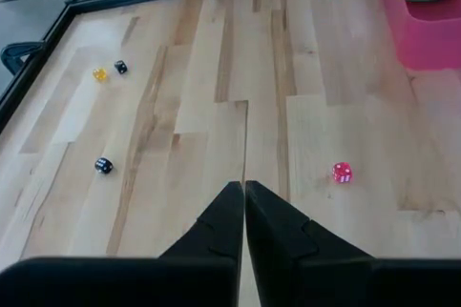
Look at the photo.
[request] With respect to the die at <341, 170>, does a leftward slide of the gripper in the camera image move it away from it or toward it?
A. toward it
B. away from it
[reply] B
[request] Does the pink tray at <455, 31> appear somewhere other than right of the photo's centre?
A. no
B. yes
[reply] A
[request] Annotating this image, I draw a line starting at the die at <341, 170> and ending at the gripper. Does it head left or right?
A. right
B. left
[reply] B
